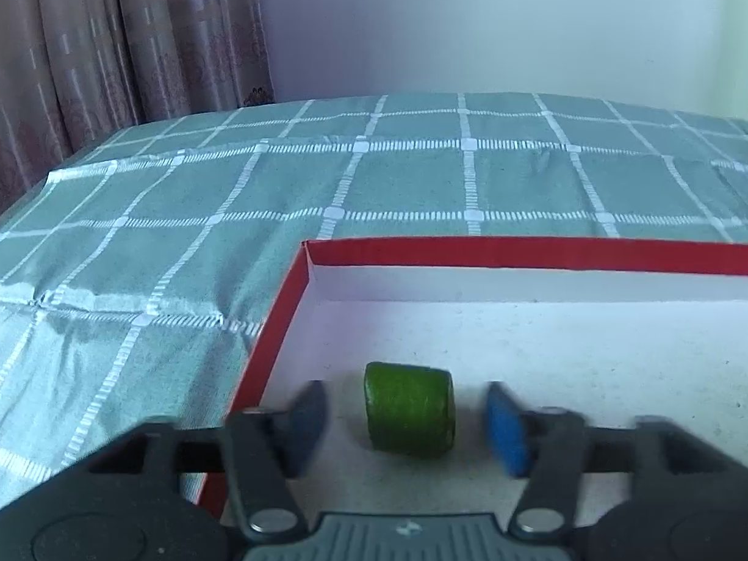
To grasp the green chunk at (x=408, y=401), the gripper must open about 30 mm.
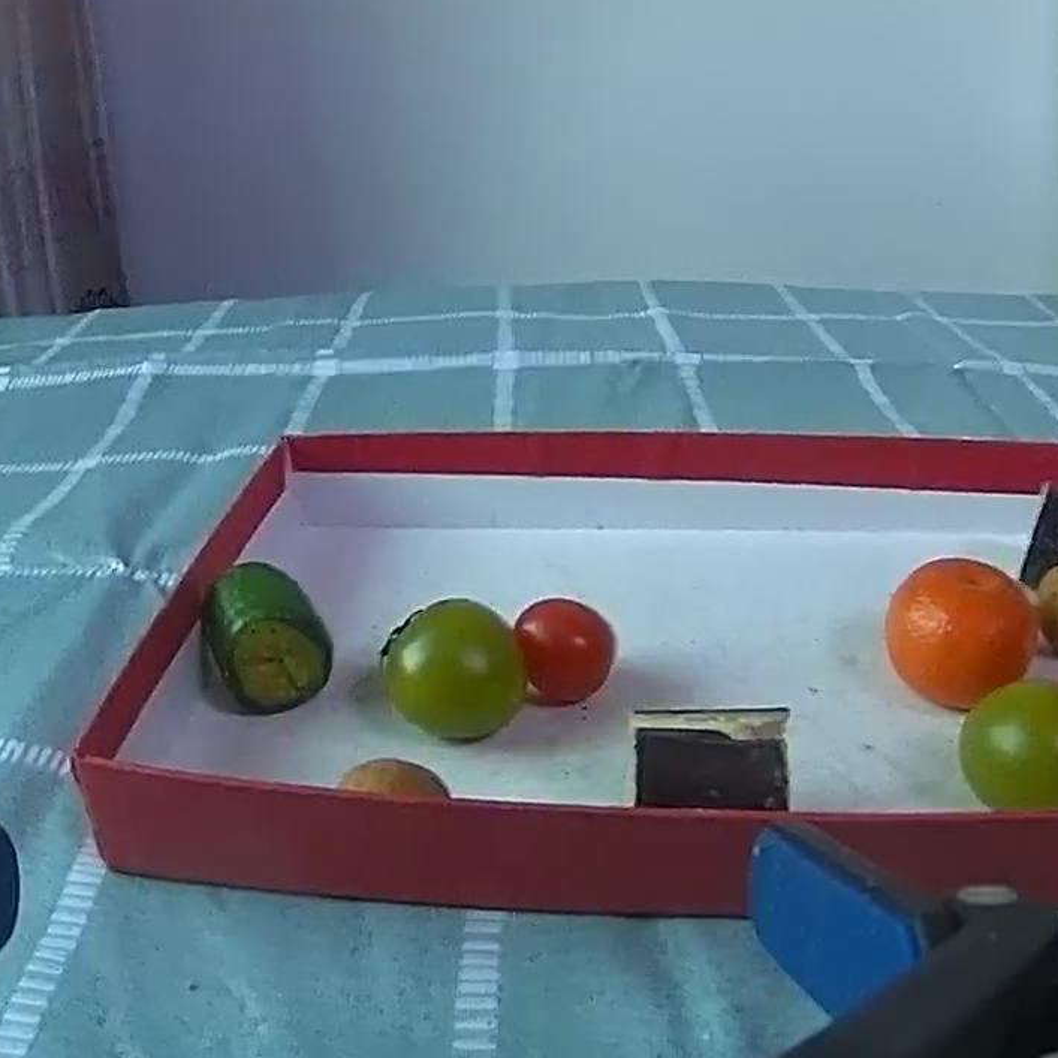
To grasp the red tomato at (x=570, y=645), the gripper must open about 25 mm.
